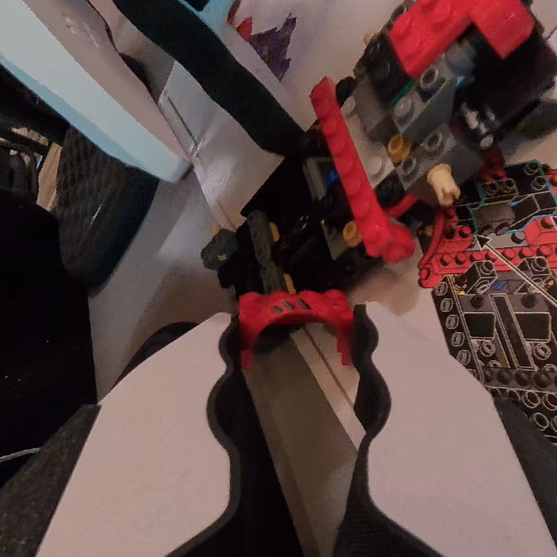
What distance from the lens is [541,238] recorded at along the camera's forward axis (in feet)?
0.373

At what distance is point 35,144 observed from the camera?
105.7 cm

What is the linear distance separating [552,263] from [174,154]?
0.289 feet

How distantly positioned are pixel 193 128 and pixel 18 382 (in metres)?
0.173

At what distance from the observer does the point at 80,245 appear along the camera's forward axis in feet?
1.095

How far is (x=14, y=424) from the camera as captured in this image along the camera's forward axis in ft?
0.842

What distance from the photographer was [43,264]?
0.356m

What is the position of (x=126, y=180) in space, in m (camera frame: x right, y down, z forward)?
(-0.090, -0.054, 0.307)

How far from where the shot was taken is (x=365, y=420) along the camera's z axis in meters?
0.102

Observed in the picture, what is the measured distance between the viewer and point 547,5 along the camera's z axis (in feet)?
0.443

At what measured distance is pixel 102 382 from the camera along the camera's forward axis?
29.7 centimetres

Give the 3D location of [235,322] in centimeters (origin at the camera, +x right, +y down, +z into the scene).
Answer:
(-1.1, 1.2, 12.4)

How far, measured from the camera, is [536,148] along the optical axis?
123 millimetres

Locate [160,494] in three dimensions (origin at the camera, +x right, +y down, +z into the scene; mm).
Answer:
(-18, 34, 72)
